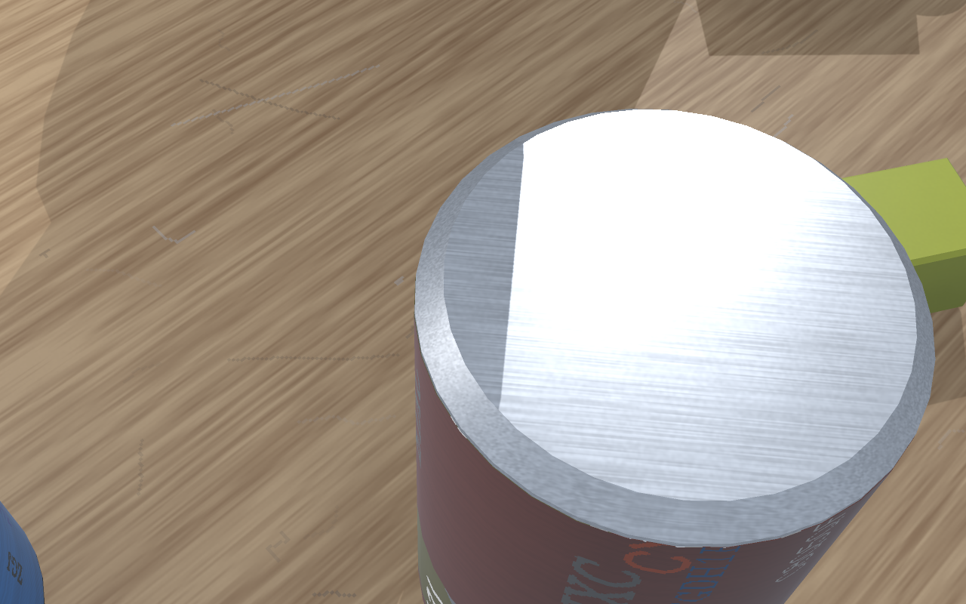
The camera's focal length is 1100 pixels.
Estimate the camera's range to the spot at pixel (915, 427). Measure in cm.

Somewhere near 14.7 cm.

How far away does the spot at pixel (561, 331) sit from the point where this was shot? Measure in cm.

I'd say 14.9 cm.

The can at pixel (655, 366) and the spot at pixel (521, 160): distance? Measure in cm.

It comes to 3.9 cm.

Estimate the distance between the camera and the spot at pixel (554, 293). Measure in cm.

Somewhere near 15.2 cm.

What is the direct line distance between the spot at pixel (561, 331) and the spot at pixel (303, 379)? Measure in cm.

About 13.3 cm apart.

What is the depth value of the can at pixel (655, 366)? Measure in cm.

Roughly 14.6 cm from the viewpoint.

How far away does the spot at pixel (722, 570) sit from the point where this was shot? Measure in cm.

Roughly 14.5 cm from the viewpoint.

